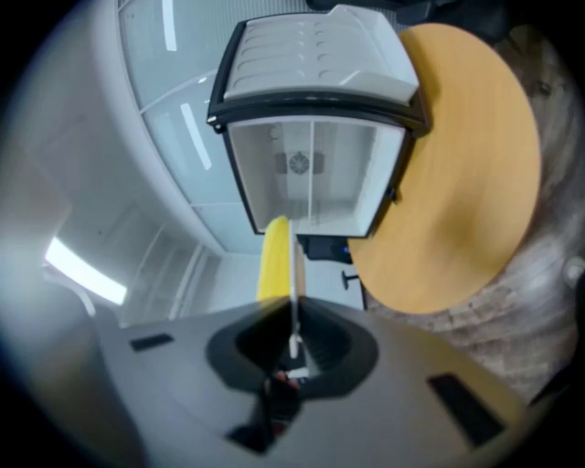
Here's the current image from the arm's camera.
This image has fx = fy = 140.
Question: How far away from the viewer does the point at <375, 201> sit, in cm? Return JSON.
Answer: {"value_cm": 38.9}

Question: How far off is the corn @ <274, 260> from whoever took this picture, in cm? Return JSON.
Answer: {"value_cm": 14.5}

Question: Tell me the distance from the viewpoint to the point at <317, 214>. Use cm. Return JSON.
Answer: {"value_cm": 55.7}

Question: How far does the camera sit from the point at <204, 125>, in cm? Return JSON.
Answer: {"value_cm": 73.1}

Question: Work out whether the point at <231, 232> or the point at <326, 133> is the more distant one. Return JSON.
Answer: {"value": "point at <231, 232>"}

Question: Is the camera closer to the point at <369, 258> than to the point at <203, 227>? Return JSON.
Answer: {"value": true}

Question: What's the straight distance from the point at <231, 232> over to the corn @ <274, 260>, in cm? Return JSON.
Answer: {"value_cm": 181.3}

